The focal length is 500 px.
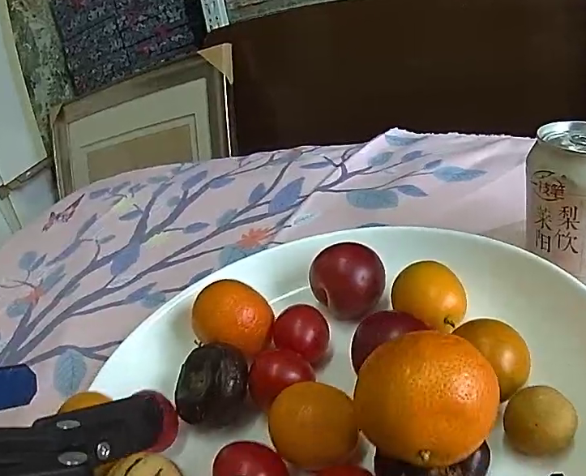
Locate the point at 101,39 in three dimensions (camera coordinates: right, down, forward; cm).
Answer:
(-59.6, -62.2, 136.3)

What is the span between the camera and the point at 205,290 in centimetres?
25.3

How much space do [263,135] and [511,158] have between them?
2.754 feet

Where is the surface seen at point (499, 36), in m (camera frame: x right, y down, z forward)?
(0.375, -0.420, 0.875)

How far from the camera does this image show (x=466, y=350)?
0.146 meters

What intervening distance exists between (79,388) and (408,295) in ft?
0.707

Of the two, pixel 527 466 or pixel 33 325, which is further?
pixel 33 325

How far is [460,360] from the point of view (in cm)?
14.2

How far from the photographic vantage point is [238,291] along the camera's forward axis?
24.7 cm

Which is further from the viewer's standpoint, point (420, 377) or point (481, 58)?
point (481, 58)

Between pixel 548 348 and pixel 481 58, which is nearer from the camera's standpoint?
pixel 548 348

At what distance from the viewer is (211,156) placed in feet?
3.892

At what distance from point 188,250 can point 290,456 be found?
10.40 inches

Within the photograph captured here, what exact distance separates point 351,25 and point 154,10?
1.950 feet

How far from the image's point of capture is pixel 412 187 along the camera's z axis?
398mm

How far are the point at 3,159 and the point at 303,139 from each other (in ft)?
2.982

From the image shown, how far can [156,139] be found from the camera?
1.240 m

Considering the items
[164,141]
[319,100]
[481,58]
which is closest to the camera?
[481,58]

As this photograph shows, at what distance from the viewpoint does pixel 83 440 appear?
121mm

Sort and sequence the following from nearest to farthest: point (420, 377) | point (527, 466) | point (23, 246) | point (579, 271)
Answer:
point (420, 377) < point (527, 466) < point (579, 271) < point (23, 246)

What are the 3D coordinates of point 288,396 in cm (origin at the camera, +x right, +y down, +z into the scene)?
(-0.2, 6.0, 18.7)

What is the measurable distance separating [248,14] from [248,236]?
0.917 m

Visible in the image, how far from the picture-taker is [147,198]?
539mm
